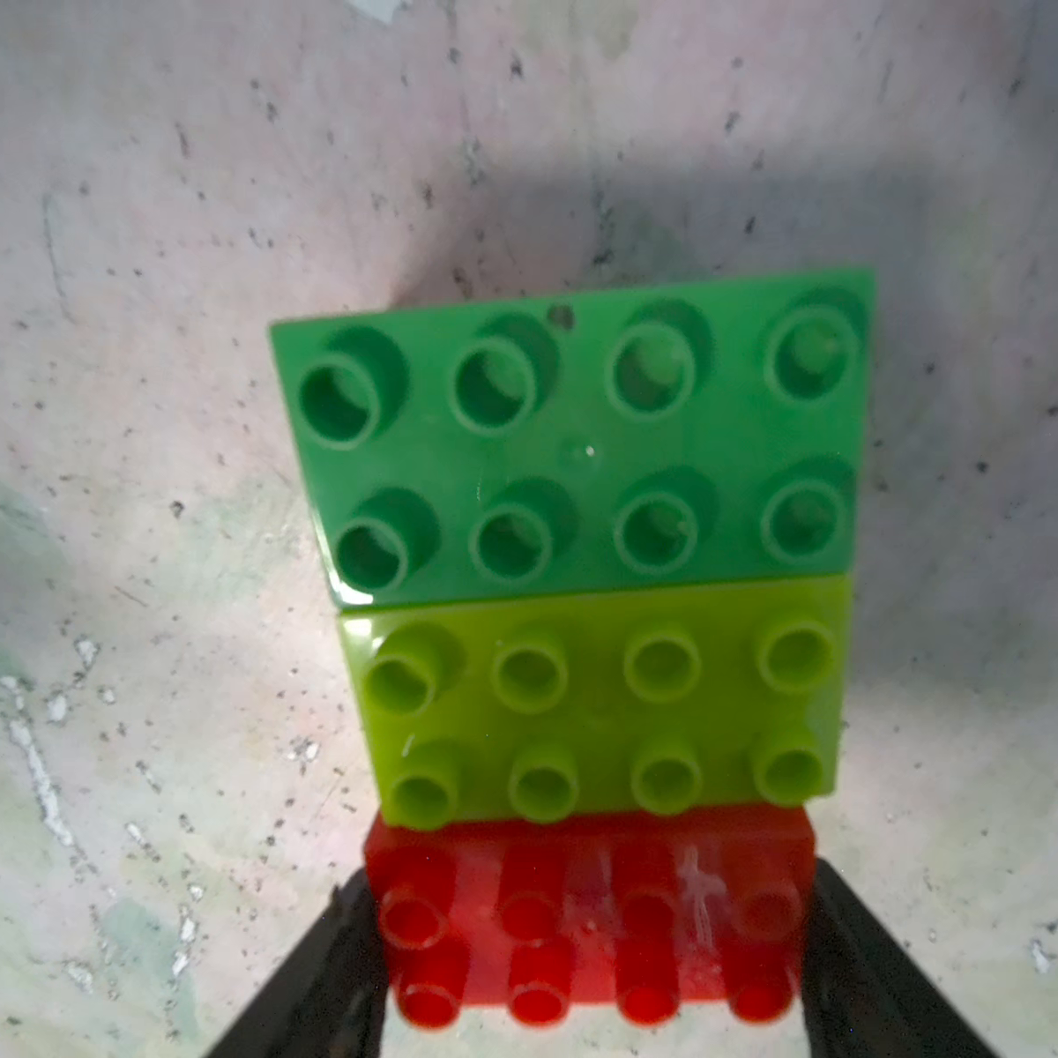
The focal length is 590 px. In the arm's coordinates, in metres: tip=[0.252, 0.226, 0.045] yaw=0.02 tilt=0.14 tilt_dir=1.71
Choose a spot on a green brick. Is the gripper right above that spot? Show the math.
Green brick: pixel (530, 394)
Going straight down, the gripper lands at: (579, 883)
Offset right in the picture ≈ -0.006 m
Offset up in the picture ≈ 0.072 m
Picture right, in the arm's axes = (cos(yaw), sin(yaw)) = (cos(0.02), sin(0.02)) = (1.000, 0.020)
Picture up, in the arm's axes = (-sin(yaw), cos(yaw)) = (-0.020, 1.000)
Move = offset right × picture right + offset up × picture up = -0.006 × (1.000, 0.020) + 0.072 × (-0.020, 1.000) = (-0.007, 0.072) m
Target = tip + move = (0.252, 0.226) + (-0.007, 0.072) = (0.245, 0.298) m
Length of the move = √((-0.007)² + 0.072²) = 0.072 m
Lined up (within 0.02 m)? 0.072 ≥ 0.02, so no
